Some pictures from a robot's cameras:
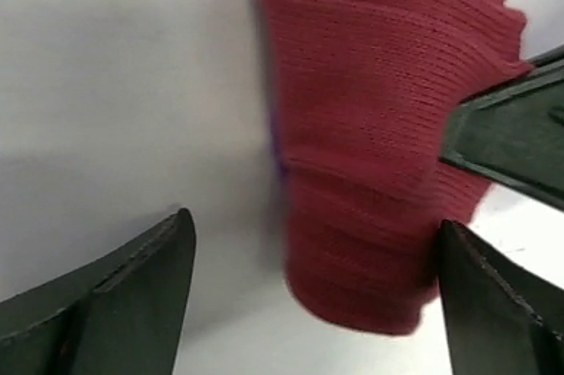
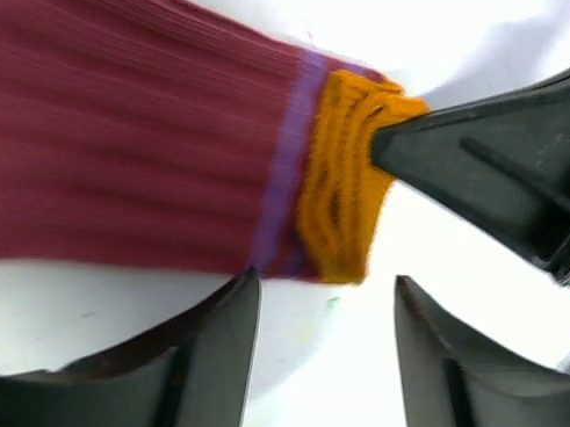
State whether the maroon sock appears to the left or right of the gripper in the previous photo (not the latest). right
